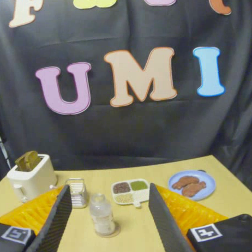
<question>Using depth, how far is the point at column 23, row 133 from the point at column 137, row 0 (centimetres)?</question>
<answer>109</answer>
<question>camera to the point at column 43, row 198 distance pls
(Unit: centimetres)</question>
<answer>11</answer>
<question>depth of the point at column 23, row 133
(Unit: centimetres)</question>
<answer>96</answer>
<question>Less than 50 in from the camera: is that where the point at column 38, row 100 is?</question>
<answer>Yes</answer>
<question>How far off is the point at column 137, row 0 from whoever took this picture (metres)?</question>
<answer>0.71</answer>
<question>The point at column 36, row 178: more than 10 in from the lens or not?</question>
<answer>Yes</answer>
